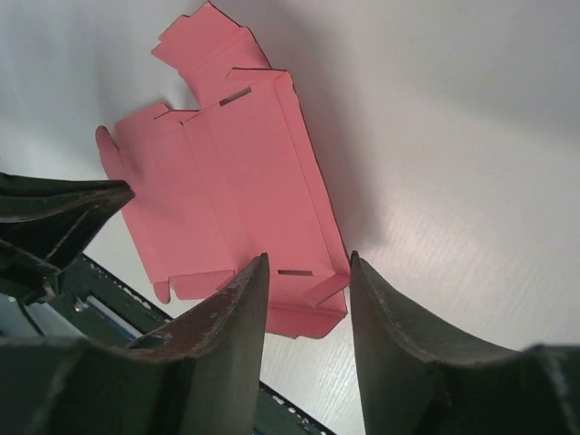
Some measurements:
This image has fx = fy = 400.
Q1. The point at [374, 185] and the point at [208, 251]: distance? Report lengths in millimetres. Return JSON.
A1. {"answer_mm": 156}

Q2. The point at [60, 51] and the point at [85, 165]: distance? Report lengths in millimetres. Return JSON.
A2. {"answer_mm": 99}

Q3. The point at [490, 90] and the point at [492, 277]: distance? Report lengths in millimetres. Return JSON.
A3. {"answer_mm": 98}

